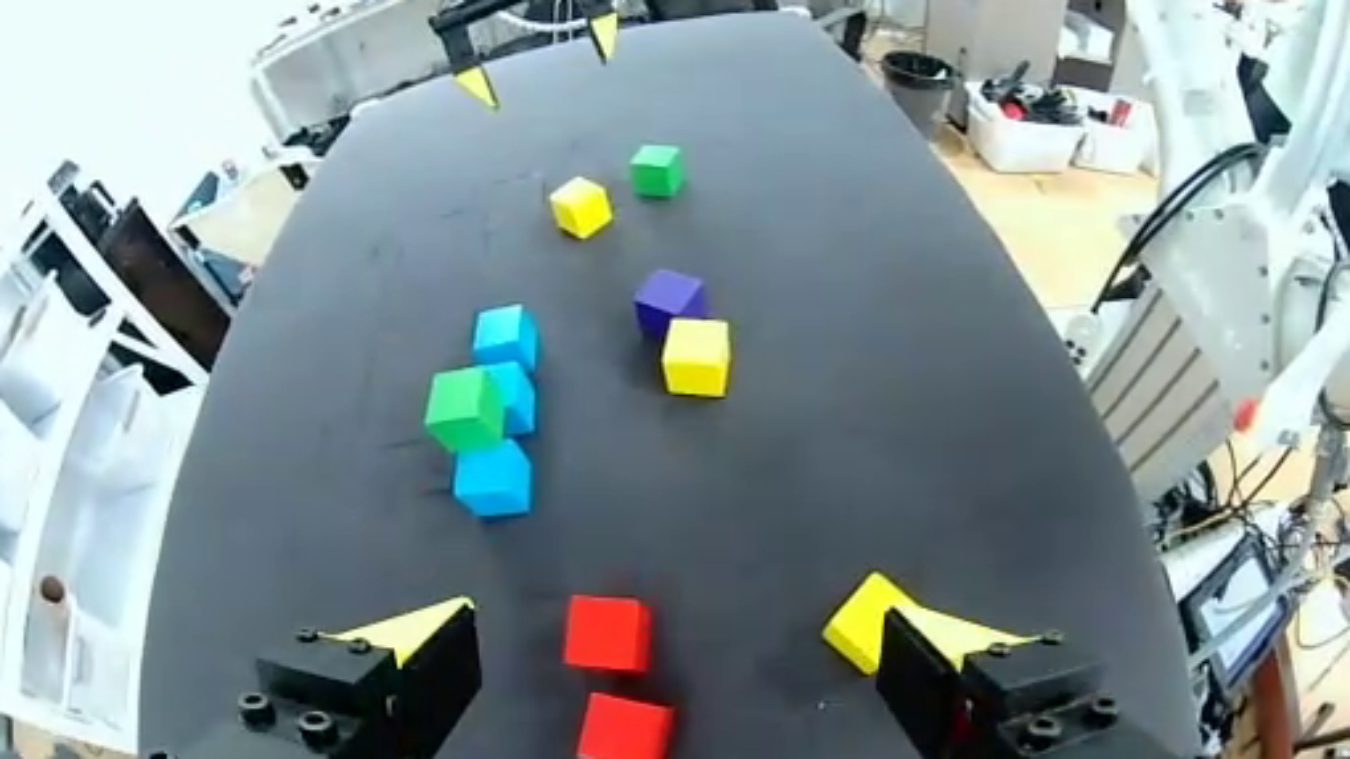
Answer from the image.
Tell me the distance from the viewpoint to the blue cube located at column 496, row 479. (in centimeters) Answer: 26.3 cm
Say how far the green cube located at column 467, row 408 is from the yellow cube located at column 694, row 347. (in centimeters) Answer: 12.0 cm
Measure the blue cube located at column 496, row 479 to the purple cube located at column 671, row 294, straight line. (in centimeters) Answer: 14.0 cm
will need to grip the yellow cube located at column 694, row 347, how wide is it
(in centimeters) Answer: 3.4 cm
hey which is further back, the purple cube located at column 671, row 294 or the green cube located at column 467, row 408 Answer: The purple cube
